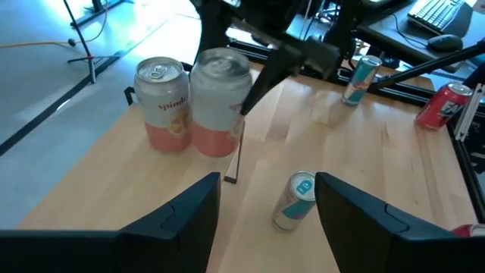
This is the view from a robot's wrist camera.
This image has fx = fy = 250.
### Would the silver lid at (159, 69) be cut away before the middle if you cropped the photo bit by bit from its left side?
yes

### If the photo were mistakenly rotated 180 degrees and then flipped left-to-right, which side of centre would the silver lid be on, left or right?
left

